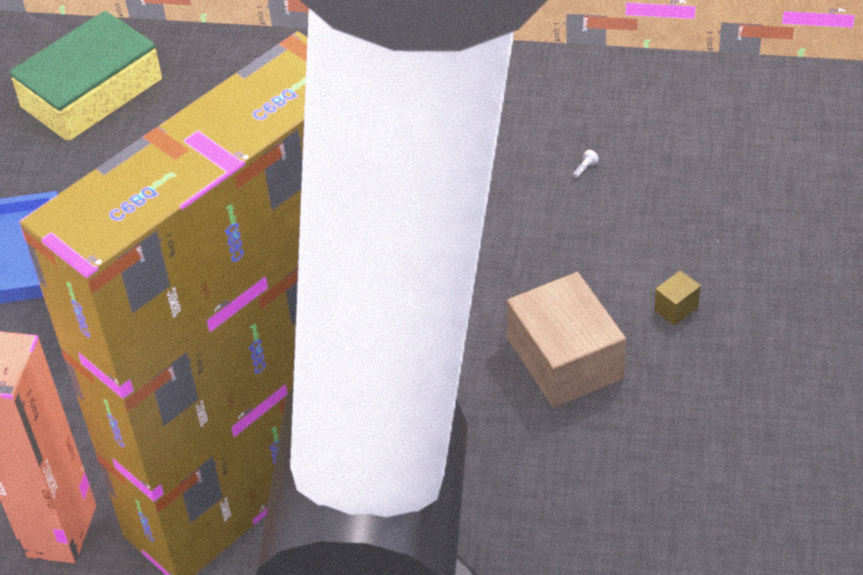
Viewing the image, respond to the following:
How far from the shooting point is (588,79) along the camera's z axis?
1.423 m

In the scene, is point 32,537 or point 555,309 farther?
point 555,309

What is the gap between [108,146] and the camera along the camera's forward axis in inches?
55.12

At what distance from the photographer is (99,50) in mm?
1417

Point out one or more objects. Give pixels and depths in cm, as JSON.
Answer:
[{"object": "block", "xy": [565, 339], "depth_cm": 118.8}]

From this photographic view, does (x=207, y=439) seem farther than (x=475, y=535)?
No

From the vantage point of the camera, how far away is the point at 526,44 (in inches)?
57.30

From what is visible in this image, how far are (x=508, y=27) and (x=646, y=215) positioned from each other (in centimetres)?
71.4

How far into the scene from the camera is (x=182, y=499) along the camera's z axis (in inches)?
42.34

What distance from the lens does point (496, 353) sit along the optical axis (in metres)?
1.241

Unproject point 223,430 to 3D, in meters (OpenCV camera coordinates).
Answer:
(-0.127, 0.087, 1.069)

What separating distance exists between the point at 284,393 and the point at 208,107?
0.689ft

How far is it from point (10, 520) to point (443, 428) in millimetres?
375

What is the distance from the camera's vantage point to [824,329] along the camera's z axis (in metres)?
1.240

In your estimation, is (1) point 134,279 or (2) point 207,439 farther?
(2) point 207,439

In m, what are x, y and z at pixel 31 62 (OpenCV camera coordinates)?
(-0.323, -0.181, 1.412)

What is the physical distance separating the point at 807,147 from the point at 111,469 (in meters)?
0.605

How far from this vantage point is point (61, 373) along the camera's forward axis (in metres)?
1.249
